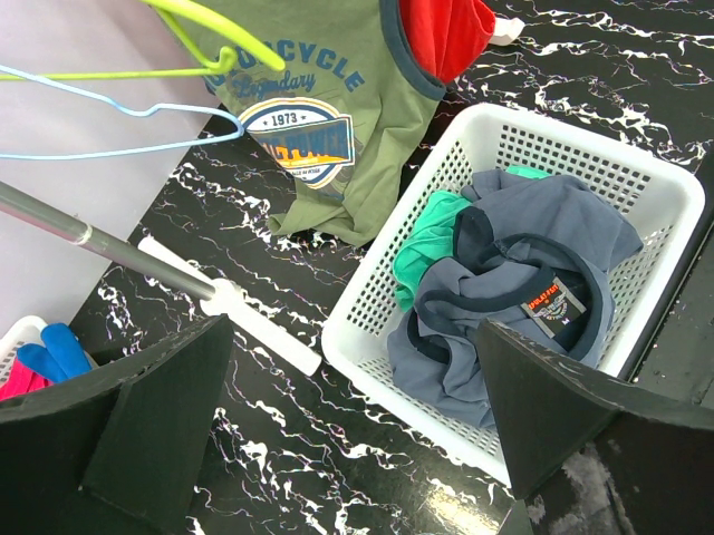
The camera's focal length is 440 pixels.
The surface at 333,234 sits 23.2 inches from the camera.
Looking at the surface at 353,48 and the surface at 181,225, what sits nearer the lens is the surface at 353,48.
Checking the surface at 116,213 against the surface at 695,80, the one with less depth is the surface at 695,80.
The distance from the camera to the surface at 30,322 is 24.1 inches.
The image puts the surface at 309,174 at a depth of 23.2 inches.
